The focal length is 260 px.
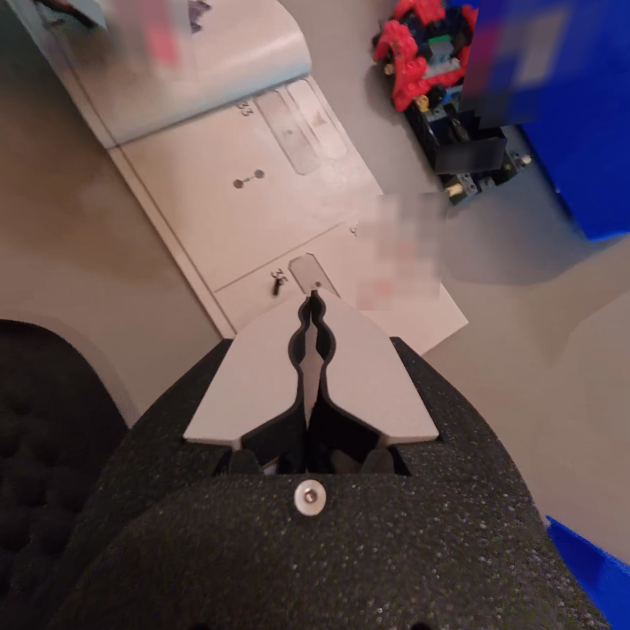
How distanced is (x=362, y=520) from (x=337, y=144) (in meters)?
0.187

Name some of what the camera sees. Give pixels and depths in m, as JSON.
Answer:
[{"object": "loose black pin", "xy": [278, 286], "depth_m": 0.149}]

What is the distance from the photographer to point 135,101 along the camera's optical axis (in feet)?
0.454

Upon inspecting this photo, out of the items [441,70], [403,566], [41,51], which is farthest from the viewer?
[441,70]

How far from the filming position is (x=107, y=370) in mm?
130

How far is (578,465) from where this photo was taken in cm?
17.1

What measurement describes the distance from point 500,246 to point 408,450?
17.7cm

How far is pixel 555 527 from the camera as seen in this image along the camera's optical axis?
0.129 m

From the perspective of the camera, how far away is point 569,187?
0.588 feet

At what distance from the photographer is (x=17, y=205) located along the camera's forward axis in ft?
0.431

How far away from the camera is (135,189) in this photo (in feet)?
0.465

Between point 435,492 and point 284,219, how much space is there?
144mm

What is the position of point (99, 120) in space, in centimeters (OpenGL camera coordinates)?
(-10.9, 9.8, -13.3)

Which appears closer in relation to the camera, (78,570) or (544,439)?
(78,570)

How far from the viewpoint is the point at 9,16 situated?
140 millimetres

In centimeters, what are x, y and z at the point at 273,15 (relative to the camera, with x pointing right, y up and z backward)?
(-2.5, 17.8, -15.7)

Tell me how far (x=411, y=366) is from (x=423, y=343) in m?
0.086

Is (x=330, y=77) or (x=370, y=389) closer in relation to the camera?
(x=370, y=389)
